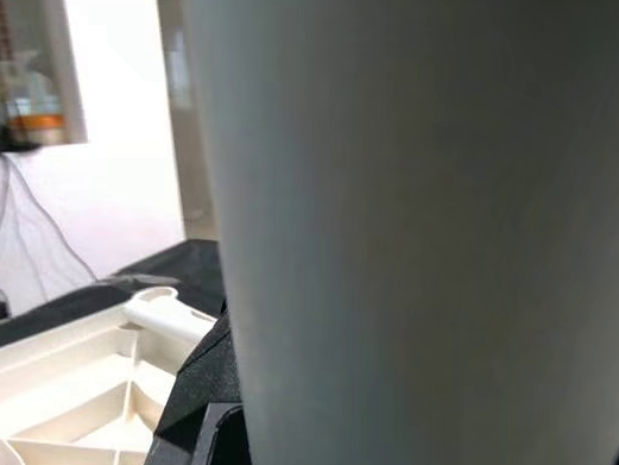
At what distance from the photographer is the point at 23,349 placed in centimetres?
52.6

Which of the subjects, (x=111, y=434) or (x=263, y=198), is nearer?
(x=263, y=198)

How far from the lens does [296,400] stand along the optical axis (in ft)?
0.191

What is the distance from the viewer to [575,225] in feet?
0.144

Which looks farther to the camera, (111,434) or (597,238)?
(111,434)

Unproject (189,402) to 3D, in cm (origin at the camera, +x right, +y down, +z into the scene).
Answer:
(-1.7, 2.4, 7.0)

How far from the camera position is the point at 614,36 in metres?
0.039

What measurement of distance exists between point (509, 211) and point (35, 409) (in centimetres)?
52.9

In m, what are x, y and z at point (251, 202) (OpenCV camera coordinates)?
(-0.006, -0.003, 0.051)

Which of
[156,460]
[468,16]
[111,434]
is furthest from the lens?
[111,434]

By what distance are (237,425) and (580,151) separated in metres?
0.054

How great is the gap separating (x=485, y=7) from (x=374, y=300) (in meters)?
0.029

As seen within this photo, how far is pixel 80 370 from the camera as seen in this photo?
526 mm

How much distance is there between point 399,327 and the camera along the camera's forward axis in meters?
0.050

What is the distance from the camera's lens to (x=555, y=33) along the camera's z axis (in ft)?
0.128

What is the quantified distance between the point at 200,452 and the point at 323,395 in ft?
0.065

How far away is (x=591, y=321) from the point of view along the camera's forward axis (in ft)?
0.158

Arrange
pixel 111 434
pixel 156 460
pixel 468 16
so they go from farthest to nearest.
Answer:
pixel 111 434 → pixel 156 460 → pixel 468 16

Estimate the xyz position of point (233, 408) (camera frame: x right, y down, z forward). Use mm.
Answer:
(-10, 24, 67)

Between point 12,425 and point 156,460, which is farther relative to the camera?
point 12,425

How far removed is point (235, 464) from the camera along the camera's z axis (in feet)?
0.217
